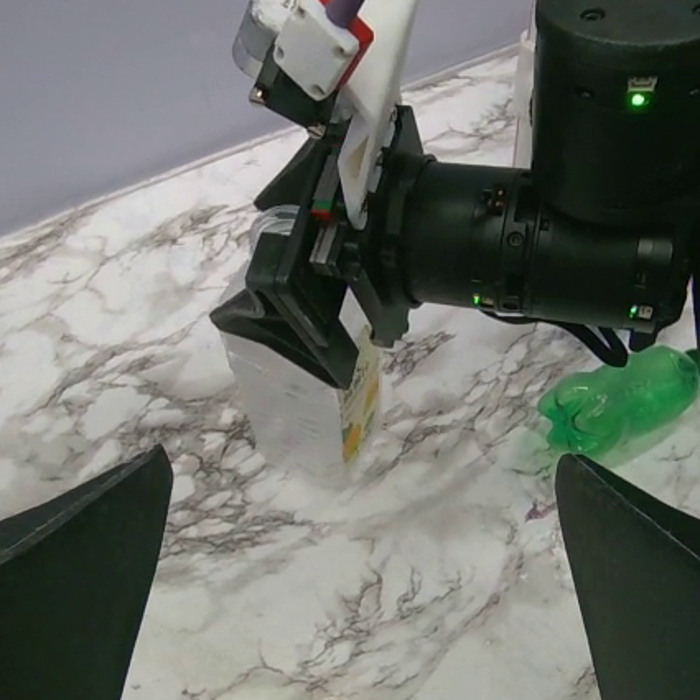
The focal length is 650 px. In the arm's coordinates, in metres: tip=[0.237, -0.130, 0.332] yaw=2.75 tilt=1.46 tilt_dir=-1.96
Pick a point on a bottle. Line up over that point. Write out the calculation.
Bottle: at (605, 409)
Where the gripper would land: (396, 687)
Offset right in the image ≈ 0.147 m
Offset up in the image ≈ 0.166 m
Image right, in the arm's axes = (cos(yaw), sin(yaw)) = (cos(2.75), sin(2.75)) = (-0.924, 0.382)
Image up, in the arm's axes = (-sin(yaw), cos(yaw)) = (-0.382, -0.924)
Move = offset right × image right + offset up × image up = 0.147 × (-0.924, 0.382) + 0.166 × (-0.382, -0.924) = (-0.199, -0.097) m
Target = tip + move = (0.237, -0.130) + (-0.199, -0.097) = (0.038, -0.227) m
Length of the move = √((-0.199)² + (-0.097)²) = 0.221 m
Lined up before moving (within 0.02 m)? 0.221 ≥ 0.02, so no
